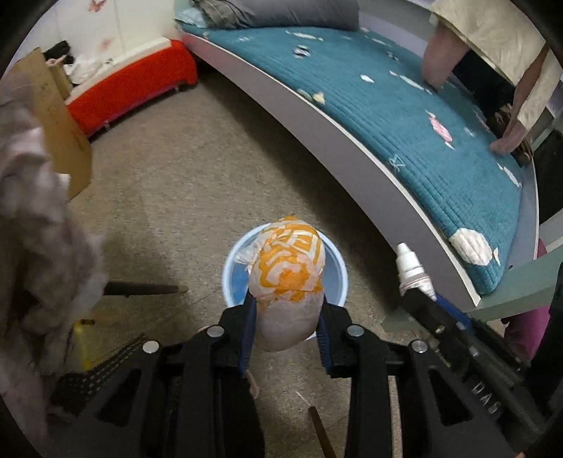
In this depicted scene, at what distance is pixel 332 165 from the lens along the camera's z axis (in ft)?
1.599

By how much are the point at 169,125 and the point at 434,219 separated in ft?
3.871

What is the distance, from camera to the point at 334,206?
0.787 meters

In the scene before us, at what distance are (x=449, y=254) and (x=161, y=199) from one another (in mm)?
906

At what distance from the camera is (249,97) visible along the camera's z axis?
1.025 m

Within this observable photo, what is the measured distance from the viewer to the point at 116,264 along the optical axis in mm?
626

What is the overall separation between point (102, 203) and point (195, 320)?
2.262ft

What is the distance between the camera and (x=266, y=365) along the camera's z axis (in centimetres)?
56.5

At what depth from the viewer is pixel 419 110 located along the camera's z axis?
440 millimetres

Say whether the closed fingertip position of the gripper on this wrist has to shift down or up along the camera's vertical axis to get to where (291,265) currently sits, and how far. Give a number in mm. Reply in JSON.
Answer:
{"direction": "up", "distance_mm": 21}

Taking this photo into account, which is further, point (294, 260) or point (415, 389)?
point (294, 260)

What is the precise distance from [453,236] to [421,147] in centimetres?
19.7

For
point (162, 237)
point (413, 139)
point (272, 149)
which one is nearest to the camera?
point (413, 139)

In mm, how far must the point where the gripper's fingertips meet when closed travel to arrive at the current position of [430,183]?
353

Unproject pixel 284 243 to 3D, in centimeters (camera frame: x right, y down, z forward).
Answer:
(0.0, 0.4, 11.4)

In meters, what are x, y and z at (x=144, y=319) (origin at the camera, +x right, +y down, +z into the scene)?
(-0.461, 0.277, 0.573)

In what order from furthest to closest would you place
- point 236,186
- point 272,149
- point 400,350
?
point 272,149 > point 236,186 > point 400,350

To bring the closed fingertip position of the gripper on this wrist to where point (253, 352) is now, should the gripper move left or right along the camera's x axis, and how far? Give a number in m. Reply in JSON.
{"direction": "left", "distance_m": 0.091}

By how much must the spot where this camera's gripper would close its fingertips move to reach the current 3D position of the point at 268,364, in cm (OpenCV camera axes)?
(-4.5, 35.1, 43.6)

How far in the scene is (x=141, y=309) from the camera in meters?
0.584

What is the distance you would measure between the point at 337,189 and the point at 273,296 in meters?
0.785

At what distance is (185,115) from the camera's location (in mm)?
947

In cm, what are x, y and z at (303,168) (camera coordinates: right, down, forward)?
(8.2, -27.2, 84.5)

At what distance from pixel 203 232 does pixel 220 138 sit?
0.462 meters

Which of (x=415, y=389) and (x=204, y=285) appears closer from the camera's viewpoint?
(x=415, y=389)

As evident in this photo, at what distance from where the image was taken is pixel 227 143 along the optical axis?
34.50 inches

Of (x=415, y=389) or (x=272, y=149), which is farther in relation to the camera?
(x=272, y=149)
